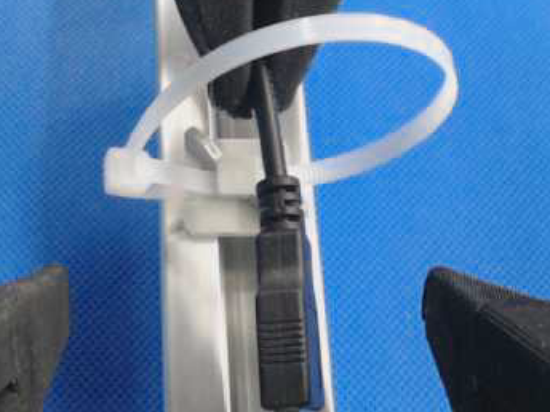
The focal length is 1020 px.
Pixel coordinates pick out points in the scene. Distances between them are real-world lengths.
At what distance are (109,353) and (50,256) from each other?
2.5cm

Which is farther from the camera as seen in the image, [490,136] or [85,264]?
[490,136]

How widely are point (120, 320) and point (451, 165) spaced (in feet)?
0.272

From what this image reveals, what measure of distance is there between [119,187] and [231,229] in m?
0.022

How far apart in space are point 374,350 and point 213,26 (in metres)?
0.082

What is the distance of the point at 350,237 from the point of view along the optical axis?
22.1 cm

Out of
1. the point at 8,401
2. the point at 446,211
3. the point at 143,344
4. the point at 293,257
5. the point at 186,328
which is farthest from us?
the point at 446,211

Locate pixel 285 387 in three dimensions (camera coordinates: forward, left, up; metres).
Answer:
(0.146, -0.002, -0.026)

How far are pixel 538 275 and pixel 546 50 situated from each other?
0.062 meters

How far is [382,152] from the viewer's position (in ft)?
0.598

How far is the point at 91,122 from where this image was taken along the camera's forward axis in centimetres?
22.7

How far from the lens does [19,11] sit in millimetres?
239

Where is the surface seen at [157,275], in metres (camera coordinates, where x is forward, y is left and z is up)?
(0.211, 0.024, -0.014)

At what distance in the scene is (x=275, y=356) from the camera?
0.492 feet

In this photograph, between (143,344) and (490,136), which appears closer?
(143,344)

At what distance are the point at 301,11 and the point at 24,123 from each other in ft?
0.288

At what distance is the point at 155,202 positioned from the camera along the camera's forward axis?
0.718 ft

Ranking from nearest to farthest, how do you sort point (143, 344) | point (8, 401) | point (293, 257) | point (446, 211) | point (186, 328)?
point (8, 401) → point (293, 257) → point (186, 328) → point (143, 344) → point (446, 211)

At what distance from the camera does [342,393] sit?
20.4 cm

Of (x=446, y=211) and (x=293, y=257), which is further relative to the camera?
(x=446, y=211)

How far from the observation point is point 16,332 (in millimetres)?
129

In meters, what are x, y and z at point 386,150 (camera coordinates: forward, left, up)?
(0.182, -0.020, 0.010)

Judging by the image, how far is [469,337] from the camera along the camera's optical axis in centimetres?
13.5
